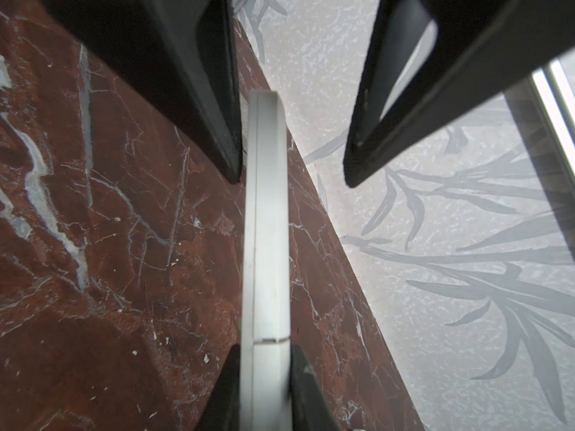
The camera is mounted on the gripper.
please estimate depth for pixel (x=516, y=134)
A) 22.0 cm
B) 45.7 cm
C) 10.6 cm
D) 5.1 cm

B) 45.7 cm

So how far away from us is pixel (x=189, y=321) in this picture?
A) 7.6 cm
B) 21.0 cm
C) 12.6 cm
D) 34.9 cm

B) 21.0 cm

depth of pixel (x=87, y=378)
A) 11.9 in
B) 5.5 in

B) 5.5 in

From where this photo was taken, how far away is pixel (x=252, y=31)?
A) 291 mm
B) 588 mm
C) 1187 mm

B) 588 mm

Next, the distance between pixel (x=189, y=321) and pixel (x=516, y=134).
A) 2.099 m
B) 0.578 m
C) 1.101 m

B) 0.578 m

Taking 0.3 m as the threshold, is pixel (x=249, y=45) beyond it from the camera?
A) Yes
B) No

A) Yes

